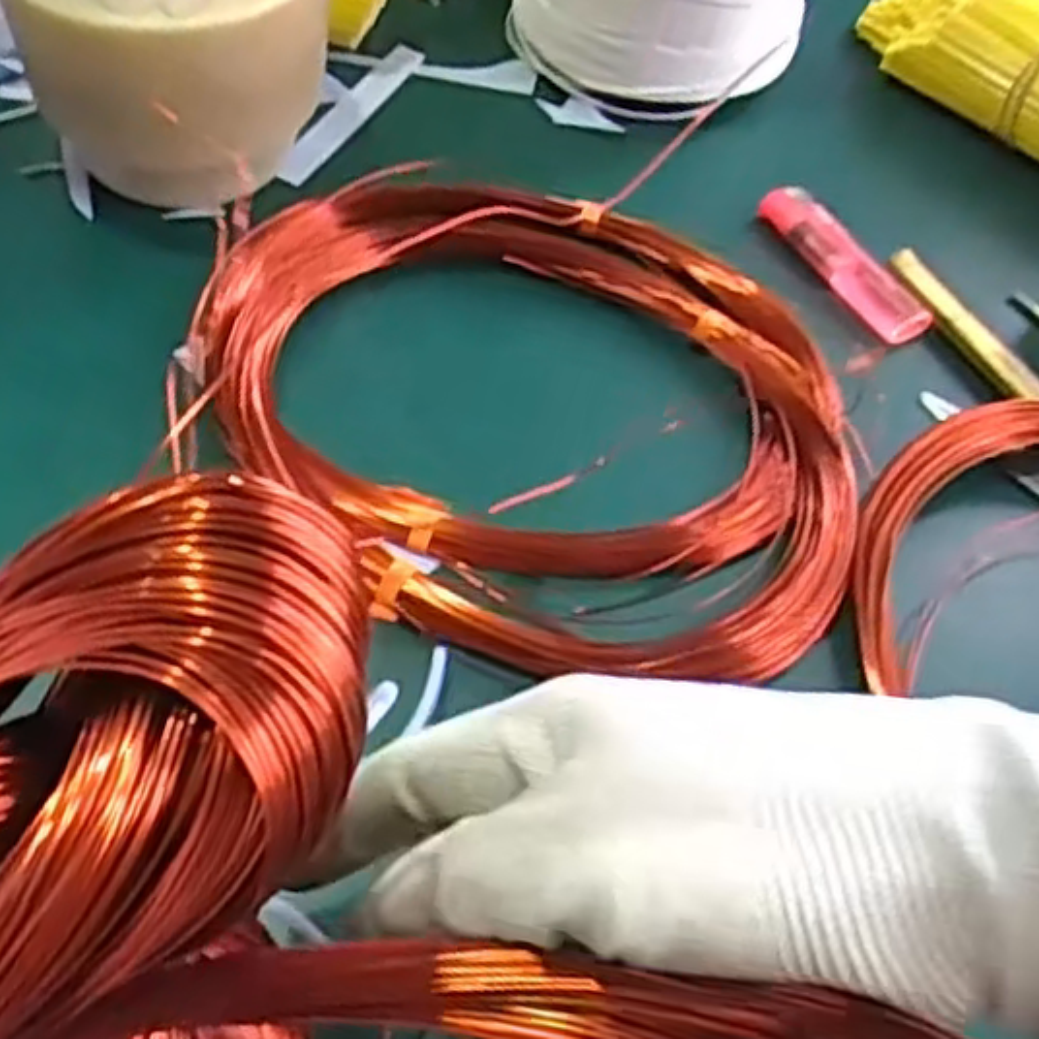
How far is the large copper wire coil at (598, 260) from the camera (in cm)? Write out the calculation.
Edges: (202, 313), (854, 556)
Real size ≈ 22.7 cm
Size in pixels = sqrt((854 - 202)^2 + (556 - 313)^2) = 696 px
Focal length ≈ 1230 px
Depth = focal length * real size / size in pixels = 1230 * 22.7 / 696 = 40.1 cm
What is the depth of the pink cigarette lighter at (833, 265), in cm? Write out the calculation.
Edges: (769, 190), (917, 338)
Real size ≈ 7.7 cm
Size in pixels = sqrt((917 - 769)^2 + (338 - 190)^2) = 209 px
Depth = focal length * real size / size in pixels = 1230 * 7.7 / 209 = 45.3 cm
